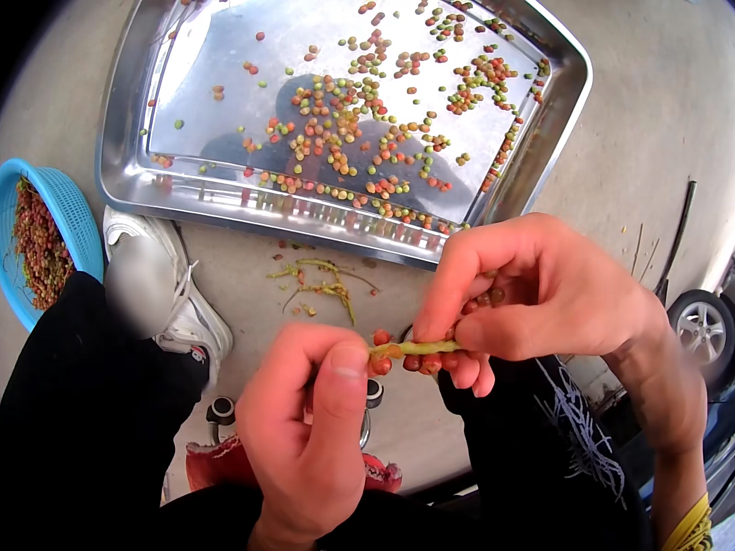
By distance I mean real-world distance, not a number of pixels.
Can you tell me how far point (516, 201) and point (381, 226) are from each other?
0.18 meters

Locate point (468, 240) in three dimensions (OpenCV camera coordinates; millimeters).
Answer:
(41, -14, 109)

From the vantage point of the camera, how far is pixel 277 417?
0.319 feet

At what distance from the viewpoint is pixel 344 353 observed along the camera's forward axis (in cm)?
10.6

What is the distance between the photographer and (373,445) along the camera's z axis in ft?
2.46

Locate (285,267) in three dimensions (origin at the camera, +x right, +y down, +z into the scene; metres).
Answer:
(-0.102, -0.010, 0.340)

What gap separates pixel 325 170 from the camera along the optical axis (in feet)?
0.92

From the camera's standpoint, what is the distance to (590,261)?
94mm

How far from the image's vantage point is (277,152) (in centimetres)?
25.8

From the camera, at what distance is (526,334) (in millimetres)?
88

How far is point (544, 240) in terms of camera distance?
103 millimetres

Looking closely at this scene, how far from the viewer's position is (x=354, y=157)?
10.96 inches

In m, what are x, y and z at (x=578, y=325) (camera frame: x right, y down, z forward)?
(0.079, 0.019, 0.084)

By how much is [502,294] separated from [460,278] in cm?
3.5

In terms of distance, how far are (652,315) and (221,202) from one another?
1.254 feet
